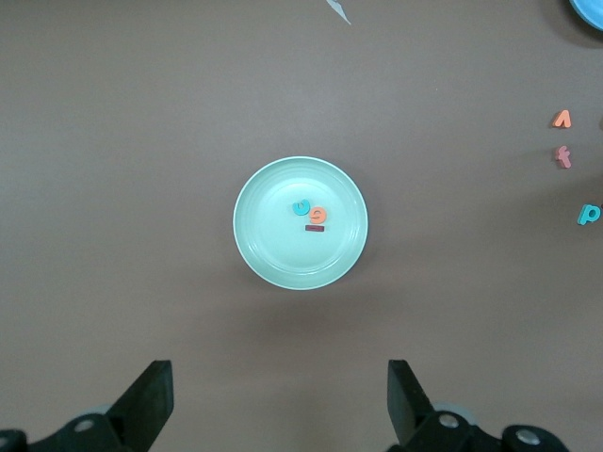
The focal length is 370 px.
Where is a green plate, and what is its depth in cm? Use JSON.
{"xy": [296, 258], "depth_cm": 55.9}
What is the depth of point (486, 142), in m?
0.54
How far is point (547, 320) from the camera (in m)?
0.58
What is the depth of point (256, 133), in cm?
54.1
